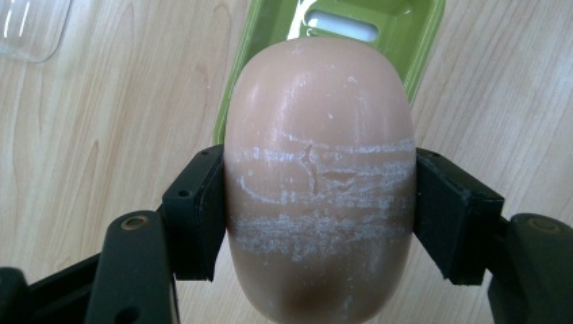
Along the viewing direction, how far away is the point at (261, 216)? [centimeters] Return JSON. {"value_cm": 7.2}
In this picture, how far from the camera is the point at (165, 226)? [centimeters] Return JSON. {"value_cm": 6.6}
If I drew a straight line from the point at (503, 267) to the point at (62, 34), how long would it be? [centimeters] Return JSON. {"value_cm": 27.9}
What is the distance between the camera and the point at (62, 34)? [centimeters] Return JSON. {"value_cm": 21.0}
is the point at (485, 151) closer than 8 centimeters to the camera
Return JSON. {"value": false}
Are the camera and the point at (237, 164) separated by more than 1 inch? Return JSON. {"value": true}
